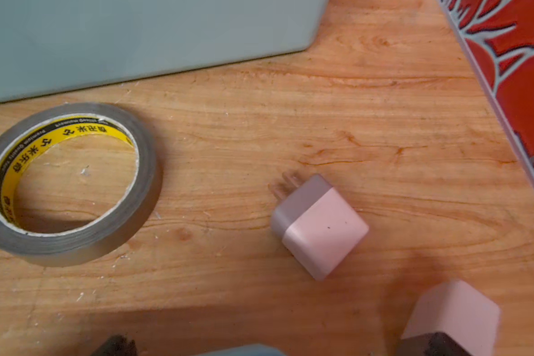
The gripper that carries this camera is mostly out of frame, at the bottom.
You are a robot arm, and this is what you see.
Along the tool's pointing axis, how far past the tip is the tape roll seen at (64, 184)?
0.108 m from the fingertips.
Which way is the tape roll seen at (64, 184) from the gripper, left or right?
Hmm, left.
